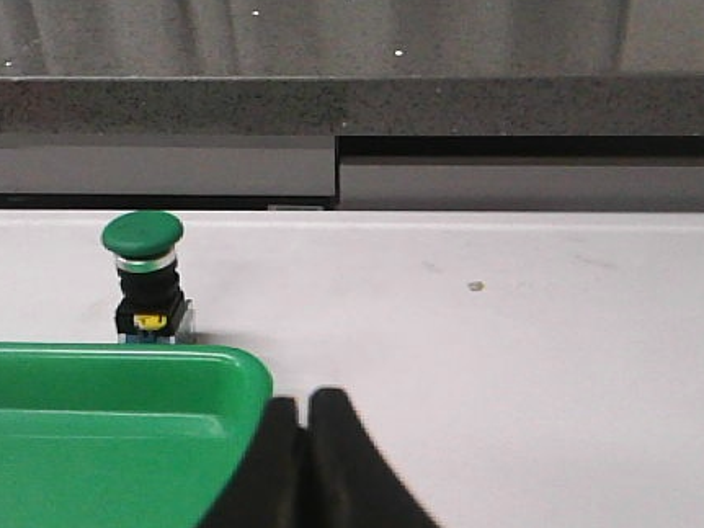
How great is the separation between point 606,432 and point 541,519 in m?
0.063

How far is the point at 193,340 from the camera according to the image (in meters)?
0.422

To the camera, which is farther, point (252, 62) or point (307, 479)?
point (252, 62)

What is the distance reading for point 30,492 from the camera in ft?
1.095

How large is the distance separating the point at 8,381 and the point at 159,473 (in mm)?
91

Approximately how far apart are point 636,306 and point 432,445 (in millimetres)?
161

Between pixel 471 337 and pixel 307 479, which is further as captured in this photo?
pixel 471 337

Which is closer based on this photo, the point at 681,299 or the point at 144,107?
the point at 681,299

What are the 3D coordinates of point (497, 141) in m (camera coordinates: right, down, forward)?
(0.096, -0.081, 0.537)

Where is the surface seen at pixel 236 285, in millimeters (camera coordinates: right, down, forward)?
(-69, 13, 473)

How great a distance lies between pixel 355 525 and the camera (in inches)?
3.12

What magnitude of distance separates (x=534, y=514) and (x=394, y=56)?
0.311m

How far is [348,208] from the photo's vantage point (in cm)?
56.4

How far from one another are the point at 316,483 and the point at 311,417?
0.015 m

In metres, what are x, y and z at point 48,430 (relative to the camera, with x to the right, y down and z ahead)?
(-0.140, 0.077, 0.366)

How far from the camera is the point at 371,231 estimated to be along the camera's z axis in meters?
0.527

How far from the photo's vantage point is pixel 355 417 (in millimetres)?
105

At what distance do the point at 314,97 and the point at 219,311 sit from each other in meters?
0.149

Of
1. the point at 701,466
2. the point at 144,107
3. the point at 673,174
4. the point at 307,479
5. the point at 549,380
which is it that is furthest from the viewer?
the point at 673,174

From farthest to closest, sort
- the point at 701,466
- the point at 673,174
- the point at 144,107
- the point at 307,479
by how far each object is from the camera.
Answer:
the point at 673,174, the point at 144,107, the point at 701,466, the point at 307,479

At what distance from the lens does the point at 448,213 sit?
54.7cm

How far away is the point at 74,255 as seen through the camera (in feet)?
1.654

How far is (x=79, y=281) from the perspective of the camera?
1.569ft
